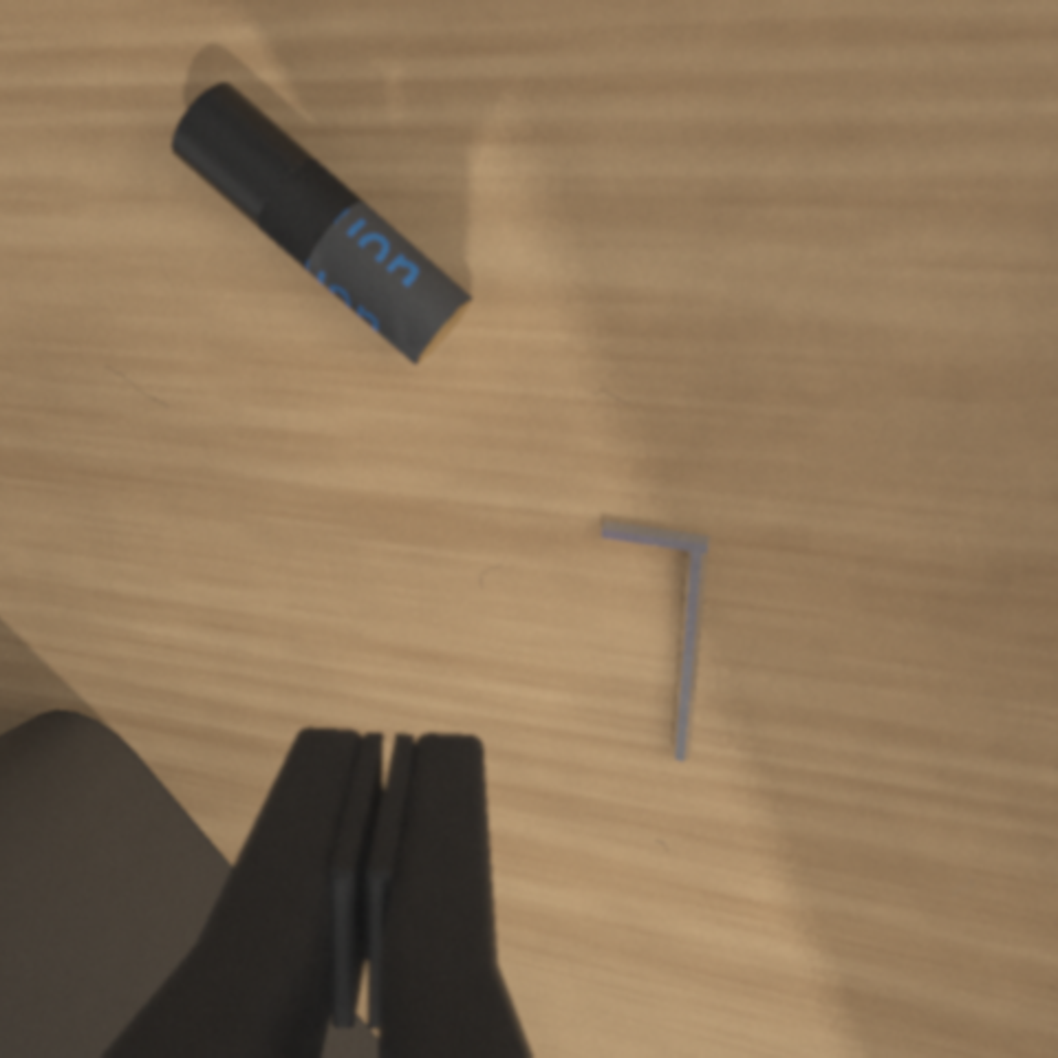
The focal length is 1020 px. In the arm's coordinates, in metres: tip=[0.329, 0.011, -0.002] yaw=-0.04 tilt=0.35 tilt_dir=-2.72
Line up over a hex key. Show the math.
Hex key: at (691, 616)
Spot straight below the gripper: (586, 481)
Error right in the picture ≈ 0.022 m
Error up in the picture ≈ -0.020 m
Picture right, in the arm's axes = (cos(yaw), sin(yaw)) = (cos(-0.04), sin(-0.04)) = (0.999, -0.040)
Picture up, in the arm's axes = (-sin(yaw), cos(yaw)) = (0.040, 0.999)
Move = error right * picture right + error up * picture up = 0.022 * (0.999, -0.040) + (-0.020) * (0.040, 0.999) = (0.021, -0.021) m
Target = tip + move = (0.329, 0.011) + (0.021, -0.021) = (0.350, -0.010) m
Length of the move = sqrt(0.021^2 + (-0.021)^2) = 0.030 m
Already lined up (within 0.02 m)? 0.030 >= 0.02, so no
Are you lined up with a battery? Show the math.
Battery: at (318, 221)
Spot straight below the gripper: (586, 481)
Error right in the picture ≈ -0.042 m
Error up in the picture ≈ 0.042 m
Picture right, in the arm's axes = (cos(yaw), sin(yaw)) = (cos(-0.04), sin(-0.04)) = (0.999, -0.040)
Picture up, in the arm's axes = (-sin(yaw), cos(yaw)) = (0.040, 0.999)
Move = error right * picture right + error up * picture up = -0.042 * (0.999, -0.040) + 0.042 * (0.040, 0.999) = (-0.040, 0.044) m
Target = tip + move = (0.329, 0.011) + (-0.040, 0.044) = (0.289, 0.055) m
Length of the move = sqrt((-0.040)^2 + 0.044^2) = 0.059 m
Lined up (within 0.02 m)? 0.059 >= 0.02, so no
